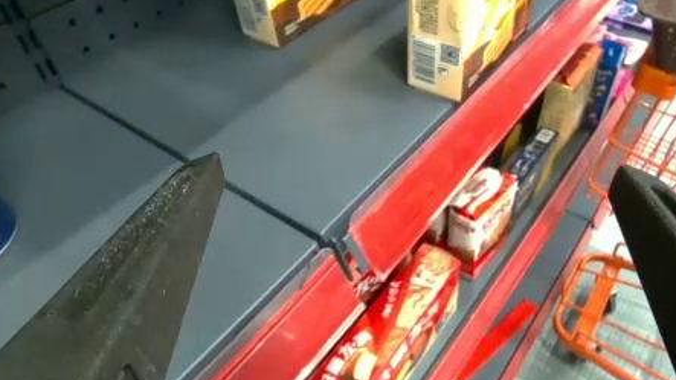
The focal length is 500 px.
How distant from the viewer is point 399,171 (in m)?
0.318

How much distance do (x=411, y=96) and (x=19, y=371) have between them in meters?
0.331

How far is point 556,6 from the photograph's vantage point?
46.7cm

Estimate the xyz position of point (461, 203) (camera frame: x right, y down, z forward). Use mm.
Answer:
(162, 20, 670)

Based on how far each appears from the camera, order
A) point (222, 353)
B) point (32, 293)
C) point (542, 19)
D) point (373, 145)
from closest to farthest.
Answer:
point (222, 353)
point (32, 293)
point (373, 145)
point (542, 19)

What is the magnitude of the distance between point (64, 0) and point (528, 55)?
14.27 inches

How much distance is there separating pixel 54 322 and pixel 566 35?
479 millimetres

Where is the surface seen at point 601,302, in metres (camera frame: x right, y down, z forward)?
(0.575, 0.248, 1.078)

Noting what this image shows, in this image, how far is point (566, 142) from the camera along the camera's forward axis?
2.958 ft

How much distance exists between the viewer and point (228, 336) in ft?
0.831

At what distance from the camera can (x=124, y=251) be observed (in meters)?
0.096

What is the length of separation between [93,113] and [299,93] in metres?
0.152

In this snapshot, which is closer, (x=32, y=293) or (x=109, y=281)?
(x=109, y=281)

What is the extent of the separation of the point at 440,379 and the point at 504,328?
49.1 centimetres

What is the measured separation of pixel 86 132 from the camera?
1.249ft

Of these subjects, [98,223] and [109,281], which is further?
[98,223]

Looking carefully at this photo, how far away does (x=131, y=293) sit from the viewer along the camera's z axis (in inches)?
3.46

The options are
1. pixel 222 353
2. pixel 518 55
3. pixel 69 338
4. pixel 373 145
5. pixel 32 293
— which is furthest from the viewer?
pixel 518 55

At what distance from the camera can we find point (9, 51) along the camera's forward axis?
0.394 meters

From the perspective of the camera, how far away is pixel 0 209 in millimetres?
307

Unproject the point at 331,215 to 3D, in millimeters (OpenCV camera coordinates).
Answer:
(-4, 16, 302)

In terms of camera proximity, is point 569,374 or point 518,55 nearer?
point 518,55

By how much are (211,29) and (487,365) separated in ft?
2.880
